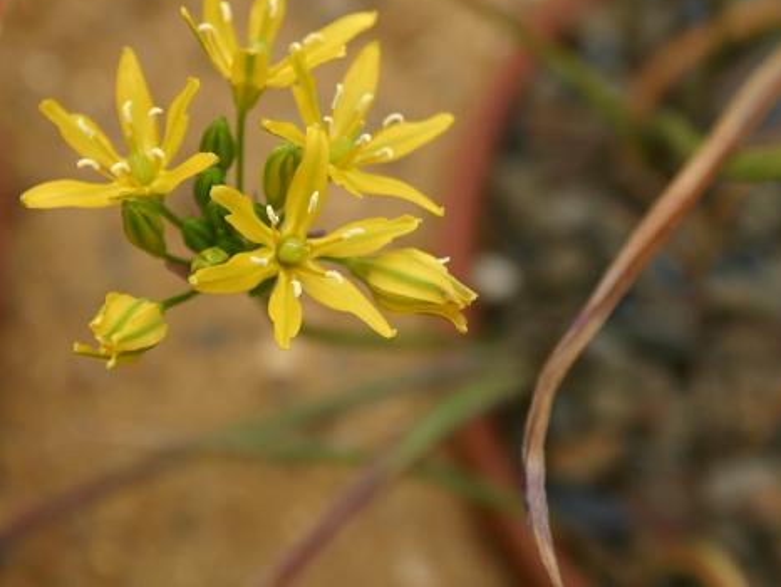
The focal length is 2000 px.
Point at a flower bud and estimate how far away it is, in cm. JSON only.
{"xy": [414, 284], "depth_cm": 17.7}
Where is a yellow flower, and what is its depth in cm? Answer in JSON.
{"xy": [300, 249], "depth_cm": 18.1}
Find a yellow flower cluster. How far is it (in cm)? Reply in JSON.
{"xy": [292, 188], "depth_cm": 18.1}
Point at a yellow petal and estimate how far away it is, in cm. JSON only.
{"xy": [307, 185], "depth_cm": 17.9}
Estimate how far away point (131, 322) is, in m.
0.172
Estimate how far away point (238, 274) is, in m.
0.174
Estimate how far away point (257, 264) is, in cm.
17.4
